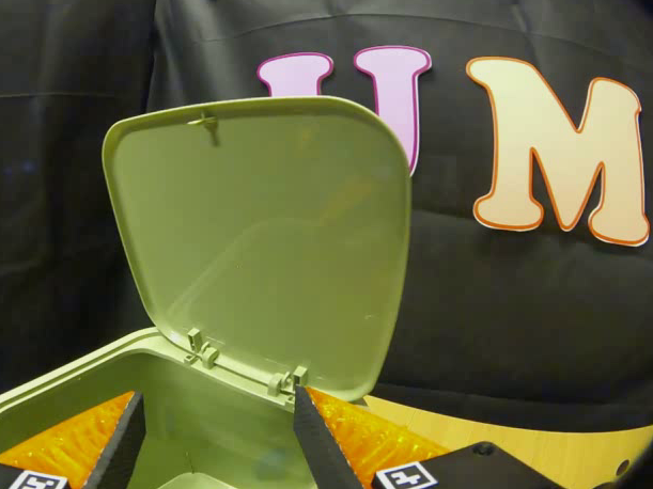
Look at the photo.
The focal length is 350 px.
### Give the pixel coordinates of the bin.
<35, 395>

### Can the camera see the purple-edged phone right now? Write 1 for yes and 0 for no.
0

